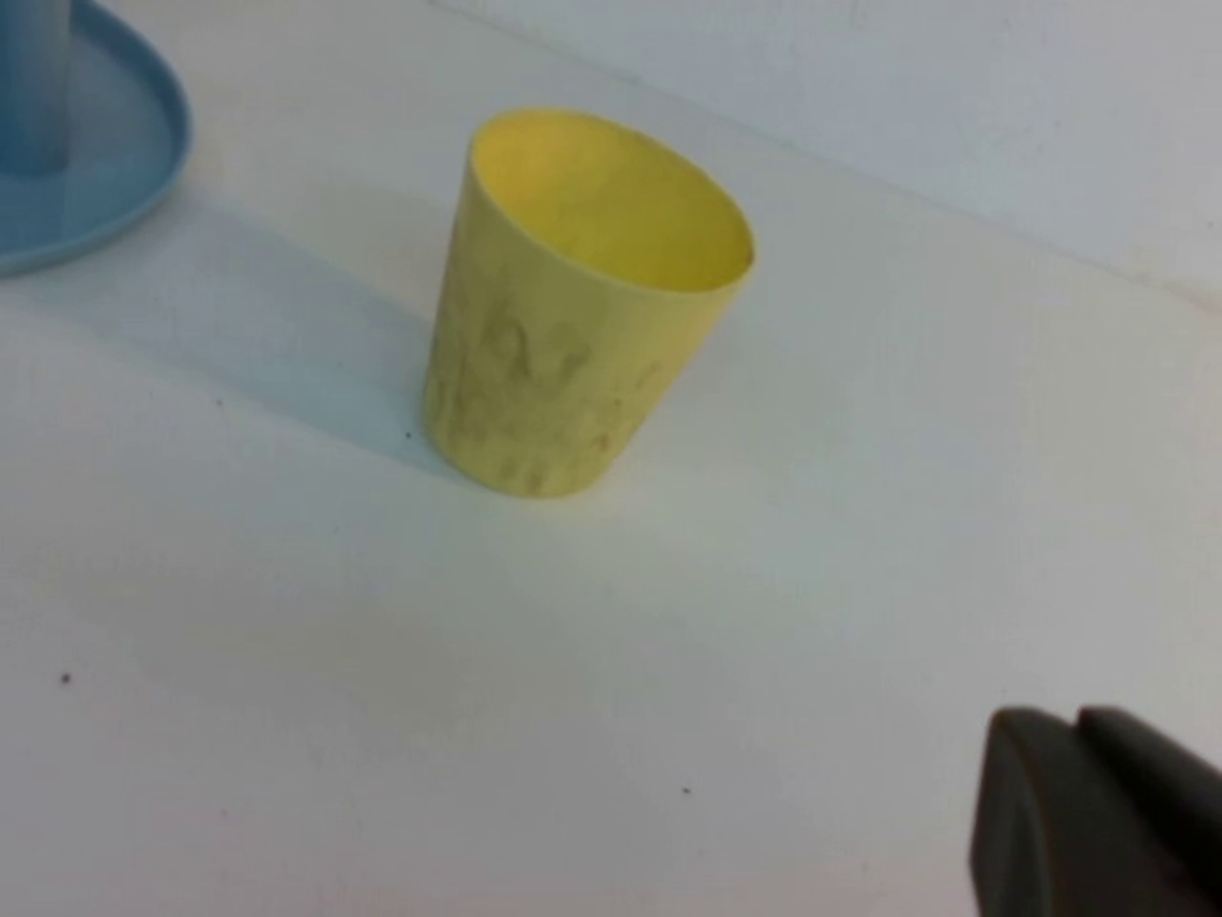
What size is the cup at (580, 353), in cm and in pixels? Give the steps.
Actual size ≈ 10.4 cm
Endpoints: (550, 496), (628, 128)
Size in pixels = sqrt((628 - 550)^2 + (496 - 128)^2) = 376 px
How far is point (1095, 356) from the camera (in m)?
0.538
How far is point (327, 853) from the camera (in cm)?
24.0
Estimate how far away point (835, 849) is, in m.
0.289
